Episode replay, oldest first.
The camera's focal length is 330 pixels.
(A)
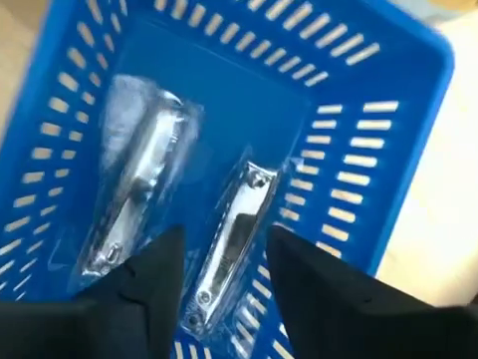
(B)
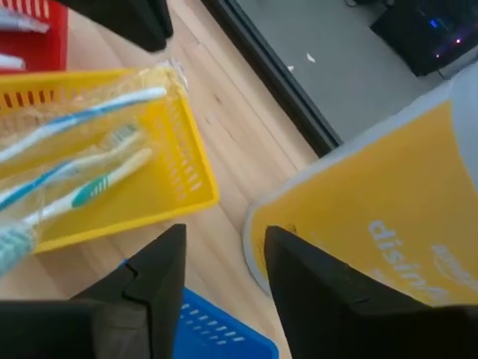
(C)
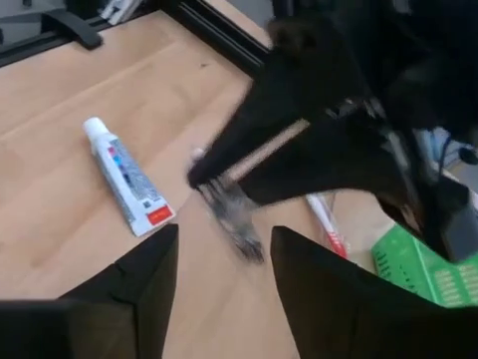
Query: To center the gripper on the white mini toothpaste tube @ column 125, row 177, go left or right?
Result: left
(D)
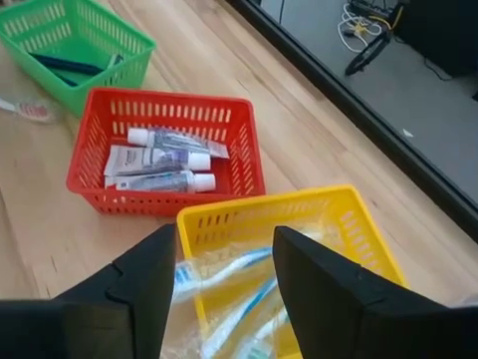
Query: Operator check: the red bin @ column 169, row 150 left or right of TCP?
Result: left
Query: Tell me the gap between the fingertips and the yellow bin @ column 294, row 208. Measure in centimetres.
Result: 17.1 centimetres
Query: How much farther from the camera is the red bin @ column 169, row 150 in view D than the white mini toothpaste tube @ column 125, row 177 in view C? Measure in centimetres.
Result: 5.6 centimetres
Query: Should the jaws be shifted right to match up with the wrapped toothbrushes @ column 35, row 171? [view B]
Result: no
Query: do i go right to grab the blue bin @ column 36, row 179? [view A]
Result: no
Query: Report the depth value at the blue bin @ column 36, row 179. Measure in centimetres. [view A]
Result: 9.1 centimetres
